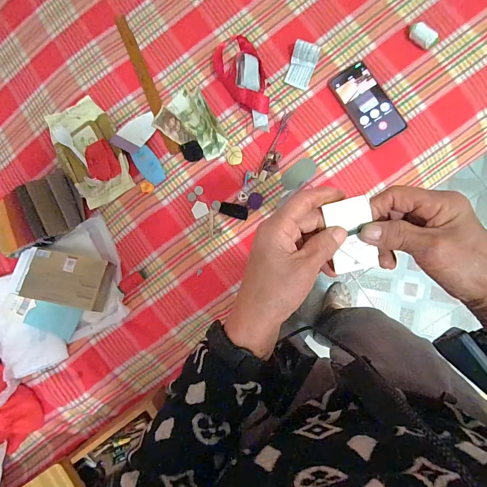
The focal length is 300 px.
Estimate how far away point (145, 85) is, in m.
0.638
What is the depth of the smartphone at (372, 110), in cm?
58.3
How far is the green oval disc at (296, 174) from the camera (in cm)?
59.8
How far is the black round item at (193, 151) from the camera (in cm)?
60.7
